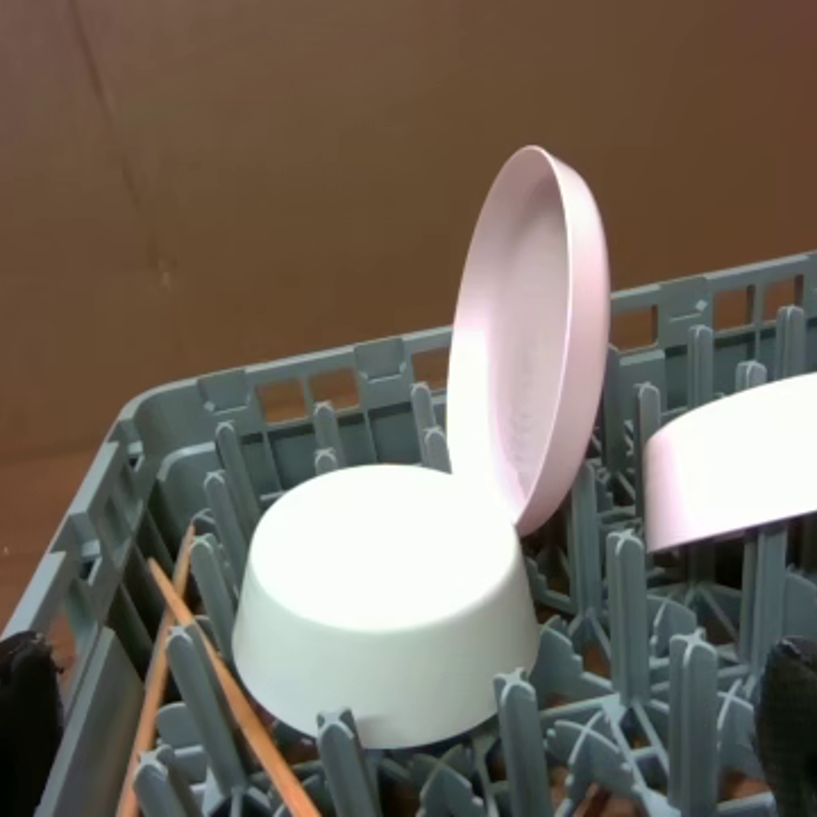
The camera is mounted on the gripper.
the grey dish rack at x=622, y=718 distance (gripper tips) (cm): 22
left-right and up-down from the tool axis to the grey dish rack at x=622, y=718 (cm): right by 8, down by 15
